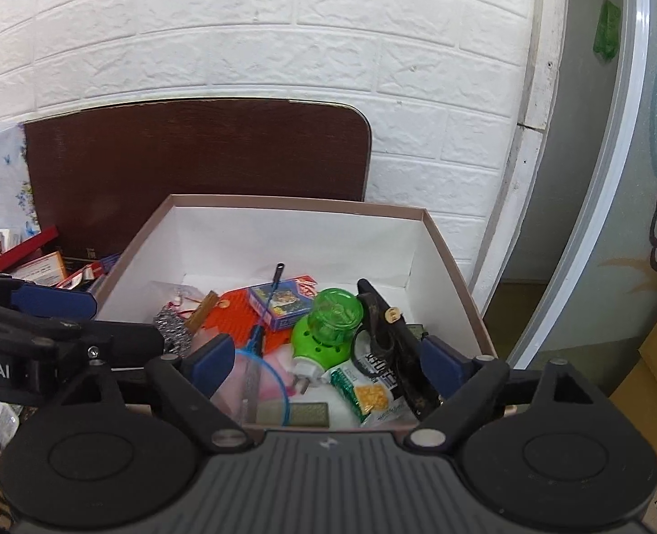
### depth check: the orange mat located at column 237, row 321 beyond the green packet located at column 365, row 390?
Yep.

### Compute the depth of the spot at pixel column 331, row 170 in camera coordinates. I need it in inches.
14.0

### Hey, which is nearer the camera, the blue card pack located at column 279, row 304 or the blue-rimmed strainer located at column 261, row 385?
blue-rimmed strainer

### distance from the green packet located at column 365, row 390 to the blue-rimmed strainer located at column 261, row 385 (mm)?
90

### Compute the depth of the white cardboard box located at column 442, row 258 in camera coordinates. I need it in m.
0.314

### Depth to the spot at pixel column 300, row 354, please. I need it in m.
0.301

